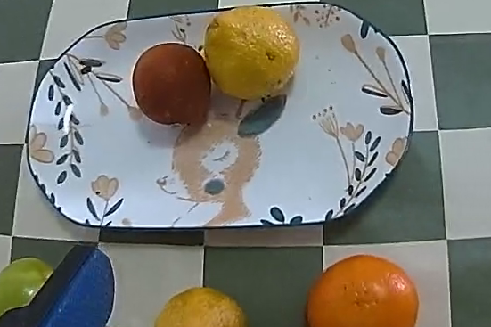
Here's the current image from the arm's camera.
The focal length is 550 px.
Where in the image do you see any yellow citrus, and how far from the camera (in inches)? Answer: x=253, y=52, 13.2 in
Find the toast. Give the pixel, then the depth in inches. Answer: This photo doesn't show any toast.
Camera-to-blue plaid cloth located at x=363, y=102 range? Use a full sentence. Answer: I don't see the blue plaid cloth anywhere in the frame.
